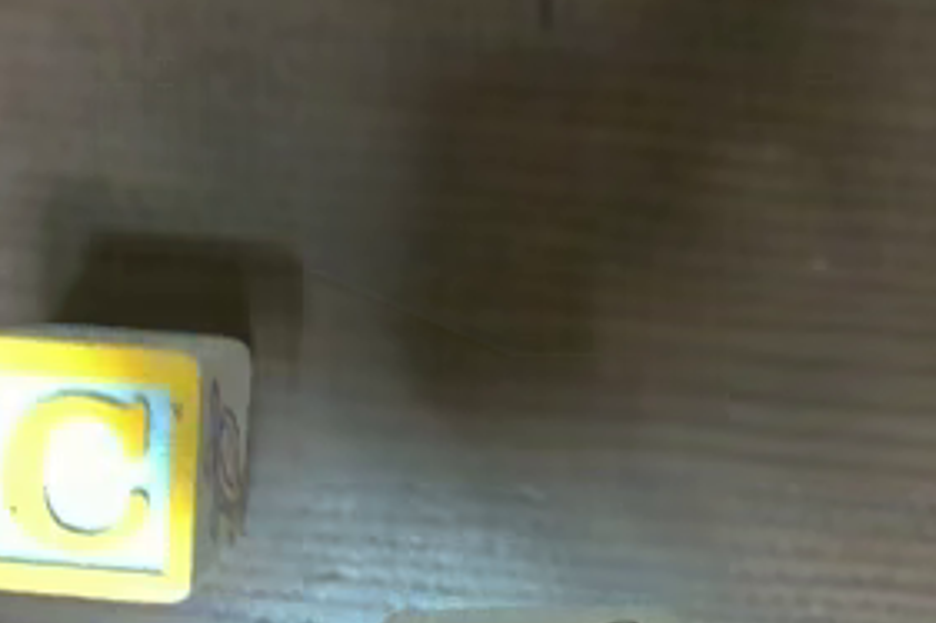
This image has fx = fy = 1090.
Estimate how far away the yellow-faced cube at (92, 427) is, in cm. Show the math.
Physical size ≈ 3.2 cm
Edges: (86, 596), (97, 329)
Apparent size = √((97 − 86)² + (596 − 329)²) = 267 px
Distance from the camera = focal length × physical size / apparent size = 1090 × 3.2 / 267 = 13.1 cm
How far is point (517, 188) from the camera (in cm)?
15.4
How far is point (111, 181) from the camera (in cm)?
15.1
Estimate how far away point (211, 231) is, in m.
0.153
